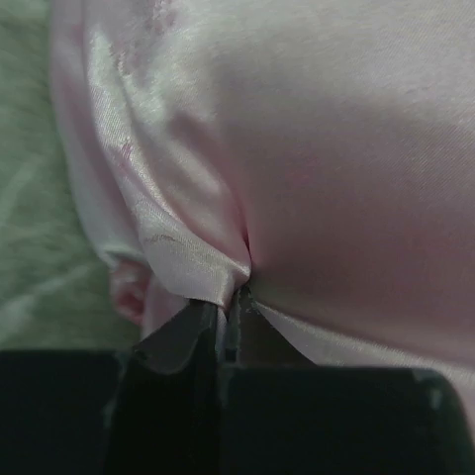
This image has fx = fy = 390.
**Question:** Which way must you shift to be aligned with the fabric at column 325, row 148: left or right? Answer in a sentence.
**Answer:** Aligning the TCP with the fabric at column 325, row 148 requires a shift to the right.

